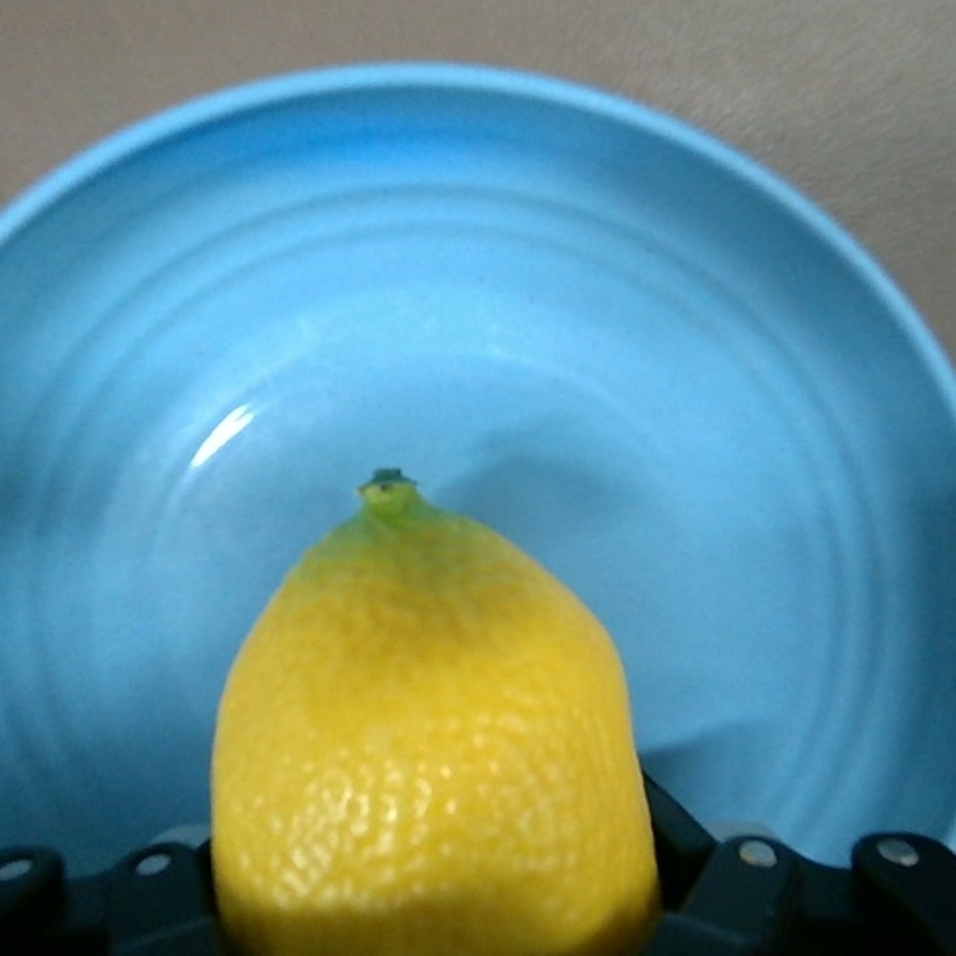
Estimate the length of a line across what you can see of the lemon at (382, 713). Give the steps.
Real span ≈ 5.5 cm
Opposite edges: (220, 713), (628, 713)
Span in the image = 628 - 220 = 408 px
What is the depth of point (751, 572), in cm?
14.3
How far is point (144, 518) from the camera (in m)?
0.137
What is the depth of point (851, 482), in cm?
13.4
